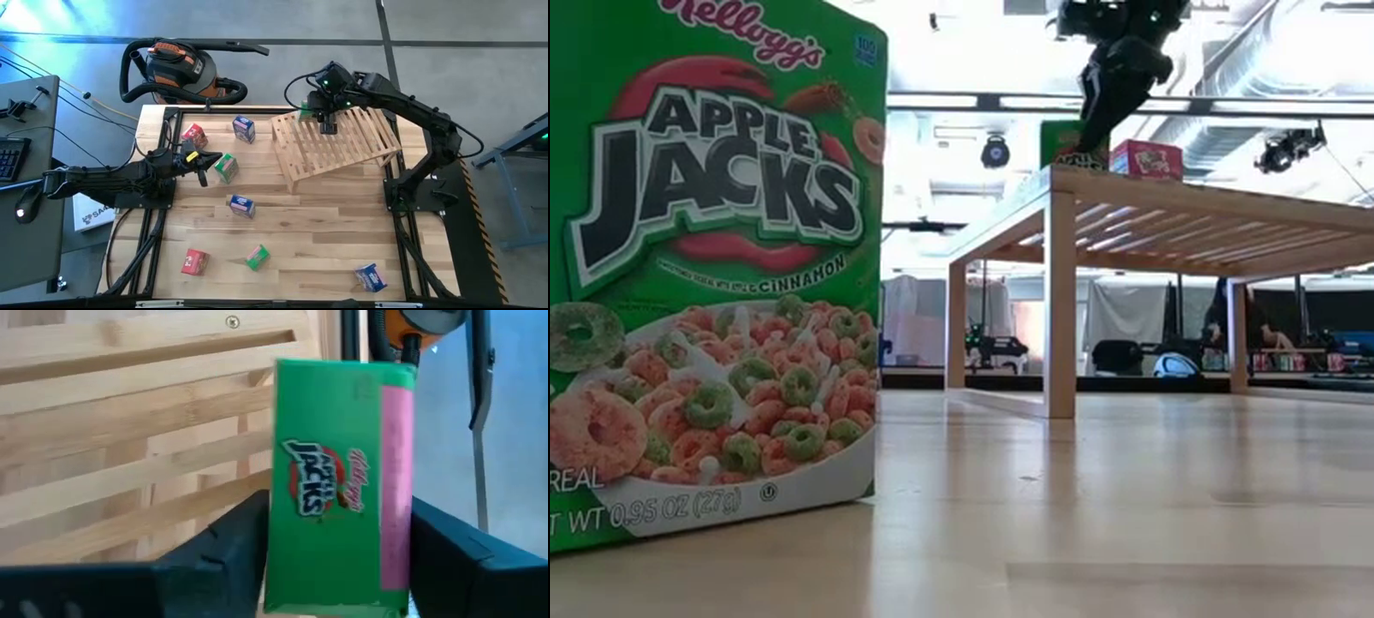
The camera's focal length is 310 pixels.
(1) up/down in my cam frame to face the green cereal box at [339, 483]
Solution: up
